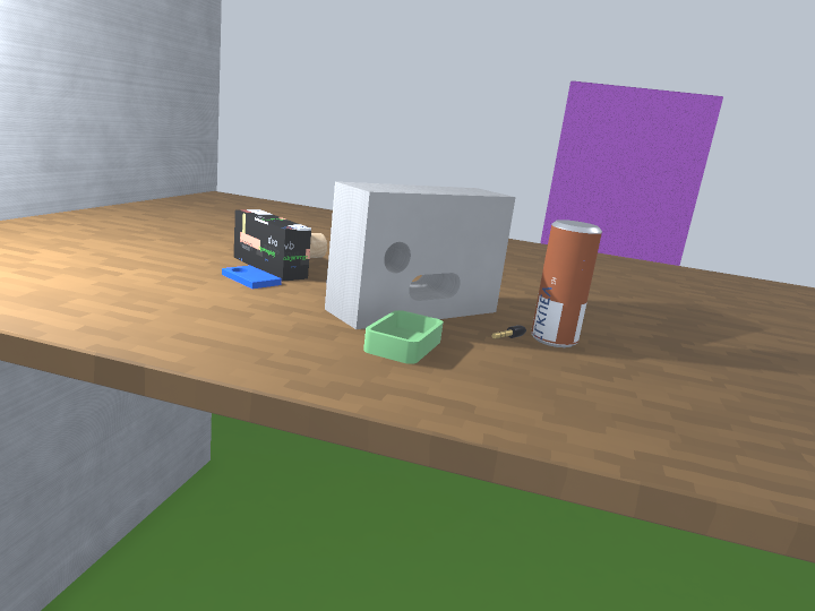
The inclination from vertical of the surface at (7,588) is 0 deg.
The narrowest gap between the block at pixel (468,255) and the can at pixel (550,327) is 0.074 m.
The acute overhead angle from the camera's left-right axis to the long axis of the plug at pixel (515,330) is 41 deg.
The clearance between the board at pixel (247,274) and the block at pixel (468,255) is 0.101 m.
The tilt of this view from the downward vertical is 73 deg.
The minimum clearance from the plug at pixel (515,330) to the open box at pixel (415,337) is 0.060 m.
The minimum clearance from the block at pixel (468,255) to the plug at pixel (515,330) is 0.069 m.
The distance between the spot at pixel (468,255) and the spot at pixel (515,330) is 0.106 m.
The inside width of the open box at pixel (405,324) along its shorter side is 0.047 m.
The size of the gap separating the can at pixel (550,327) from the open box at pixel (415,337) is 0.114 m.
